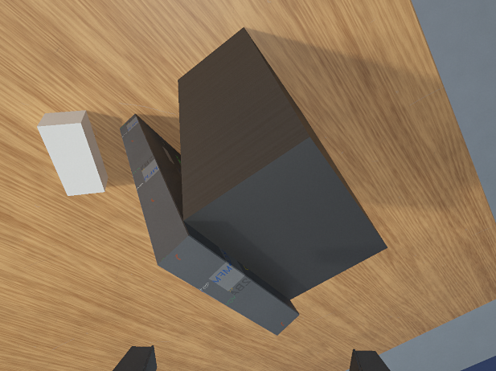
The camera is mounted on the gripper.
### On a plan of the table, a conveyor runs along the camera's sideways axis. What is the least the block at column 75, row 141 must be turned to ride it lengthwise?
90°

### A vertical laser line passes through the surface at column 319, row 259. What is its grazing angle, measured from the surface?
90°

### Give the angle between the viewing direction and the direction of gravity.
41°

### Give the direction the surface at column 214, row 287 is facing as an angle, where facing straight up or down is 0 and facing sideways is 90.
16°

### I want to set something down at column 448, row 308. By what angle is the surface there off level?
0°

